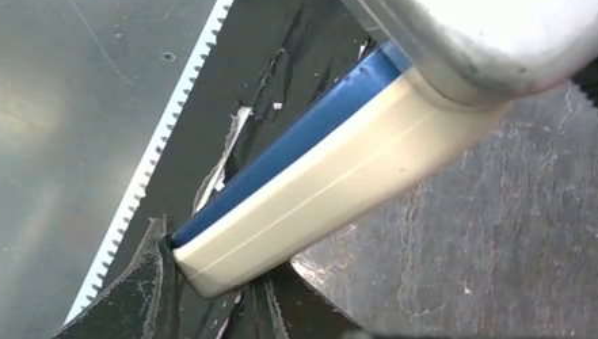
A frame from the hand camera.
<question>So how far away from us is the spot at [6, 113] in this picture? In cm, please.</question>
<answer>Approx. 50.7 centimetres.</answer>
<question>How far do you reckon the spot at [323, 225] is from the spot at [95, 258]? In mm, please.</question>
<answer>Approx. 432 millimetres.</answer>
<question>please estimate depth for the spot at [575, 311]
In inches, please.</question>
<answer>Approx. 17.1 inches.</answer>
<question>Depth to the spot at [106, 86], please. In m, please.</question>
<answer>Approx. 0.493 metres.</answer>
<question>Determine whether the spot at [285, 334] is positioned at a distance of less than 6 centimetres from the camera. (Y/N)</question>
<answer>N.</answer>
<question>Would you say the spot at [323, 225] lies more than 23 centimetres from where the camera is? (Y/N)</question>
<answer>N.</answer>
